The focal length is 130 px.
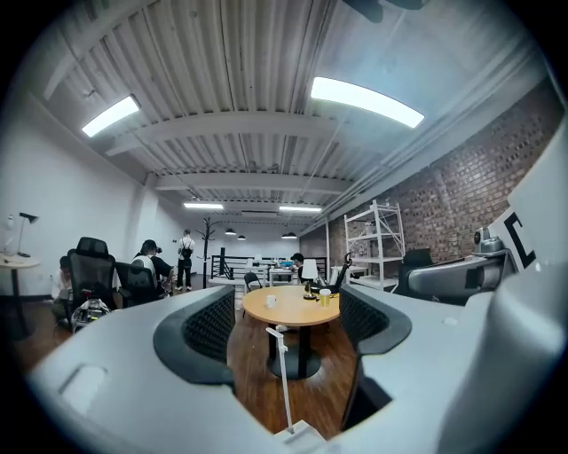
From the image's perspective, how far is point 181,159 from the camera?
2224 mm

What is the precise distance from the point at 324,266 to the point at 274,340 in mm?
4196

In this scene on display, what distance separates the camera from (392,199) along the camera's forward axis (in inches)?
84.63

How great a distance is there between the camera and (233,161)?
250.8 centimetres

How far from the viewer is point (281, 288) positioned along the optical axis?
1.541 metres

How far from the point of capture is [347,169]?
107.38 inches

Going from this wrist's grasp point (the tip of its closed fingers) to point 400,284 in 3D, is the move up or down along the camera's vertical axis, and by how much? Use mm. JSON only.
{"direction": "down", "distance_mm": 607}

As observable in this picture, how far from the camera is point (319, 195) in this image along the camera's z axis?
4152mm

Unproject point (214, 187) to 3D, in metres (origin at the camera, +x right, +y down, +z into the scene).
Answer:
(-1.676, -0.845, 2.856)

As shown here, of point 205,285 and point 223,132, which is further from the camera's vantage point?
point 205,285

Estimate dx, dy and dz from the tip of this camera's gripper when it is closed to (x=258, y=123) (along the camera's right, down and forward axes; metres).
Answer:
(-0.353, -1.314, 1.330)

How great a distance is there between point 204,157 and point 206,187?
2.516ft

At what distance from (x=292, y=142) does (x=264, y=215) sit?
3.109m

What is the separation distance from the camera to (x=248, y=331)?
5.129ft

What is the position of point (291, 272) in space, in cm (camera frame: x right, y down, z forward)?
(12.0, 109.4, 287.2)

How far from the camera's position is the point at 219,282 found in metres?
4.116

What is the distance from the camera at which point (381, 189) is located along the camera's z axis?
245.7cm

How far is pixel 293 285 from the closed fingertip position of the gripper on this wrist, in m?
1.732

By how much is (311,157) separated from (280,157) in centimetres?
60.0

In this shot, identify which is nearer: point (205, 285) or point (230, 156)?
point (205, 285)

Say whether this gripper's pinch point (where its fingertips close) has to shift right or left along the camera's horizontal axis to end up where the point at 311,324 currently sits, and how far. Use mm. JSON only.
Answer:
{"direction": "right", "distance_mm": 147}

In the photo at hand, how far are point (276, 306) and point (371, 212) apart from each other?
2042mm

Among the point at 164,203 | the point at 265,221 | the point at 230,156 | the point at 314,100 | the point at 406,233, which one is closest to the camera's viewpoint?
the point at 314,100

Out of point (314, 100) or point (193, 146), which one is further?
point (193, 146)

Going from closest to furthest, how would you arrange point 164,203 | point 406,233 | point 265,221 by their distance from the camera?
point 406,233 < point 164,203 < point 265,221

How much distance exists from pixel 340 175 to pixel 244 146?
7.213ft

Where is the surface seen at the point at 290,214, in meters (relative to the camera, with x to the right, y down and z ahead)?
(0.166, -0.351, 4.901)
